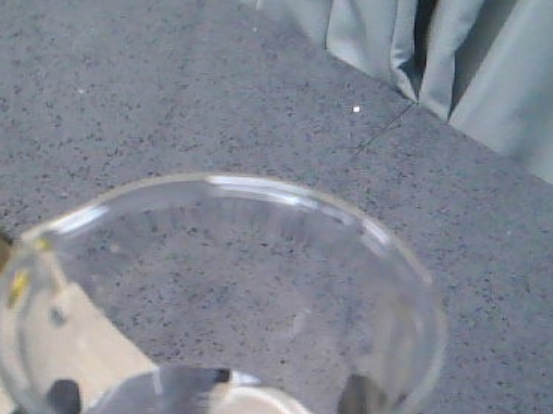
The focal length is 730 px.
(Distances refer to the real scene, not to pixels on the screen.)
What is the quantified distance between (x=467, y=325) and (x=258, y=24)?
0.962 feet

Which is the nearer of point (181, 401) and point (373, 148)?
point (181, 401)

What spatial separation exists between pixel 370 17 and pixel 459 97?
8.7 cm

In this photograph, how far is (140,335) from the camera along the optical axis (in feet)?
0.364

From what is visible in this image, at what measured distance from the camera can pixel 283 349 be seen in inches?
3.89

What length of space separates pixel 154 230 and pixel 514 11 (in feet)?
1.509

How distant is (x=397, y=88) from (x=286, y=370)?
1.586 ft

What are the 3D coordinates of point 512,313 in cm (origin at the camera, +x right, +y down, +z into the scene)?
(13.2, 6.1, 42.4)

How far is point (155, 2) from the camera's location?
21.91 inches

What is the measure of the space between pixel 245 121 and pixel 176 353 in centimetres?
38.5

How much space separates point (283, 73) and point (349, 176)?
10.9 cm

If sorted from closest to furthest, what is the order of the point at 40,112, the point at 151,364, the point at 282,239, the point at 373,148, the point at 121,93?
the point at 282,239
the point at 151,364
the point at 40,112
the point at 121,93
the point at 373,148

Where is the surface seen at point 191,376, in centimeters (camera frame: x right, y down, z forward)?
(-1.2, 2.4, 10.1)

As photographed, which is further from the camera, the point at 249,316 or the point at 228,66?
the point at 228,66

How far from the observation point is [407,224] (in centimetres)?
45.4

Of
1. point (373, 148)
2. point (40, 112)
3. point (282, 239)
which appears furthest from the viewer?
point (373, 148)

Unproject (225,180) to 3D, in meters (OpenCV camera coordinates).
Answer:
(-0.005, -0.003, 0.076)

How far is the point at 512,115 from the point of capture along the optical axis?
527 millimetres

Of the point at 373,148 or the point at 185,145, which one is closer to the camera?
the point at 185,145

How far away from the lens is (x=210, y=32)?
54.9 cm

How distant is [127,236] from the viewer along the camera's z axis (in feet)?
0.266

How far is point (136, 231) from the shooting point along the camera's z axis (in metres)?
0.080

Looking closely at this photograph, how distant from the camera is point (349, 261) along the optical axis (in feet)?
0.263
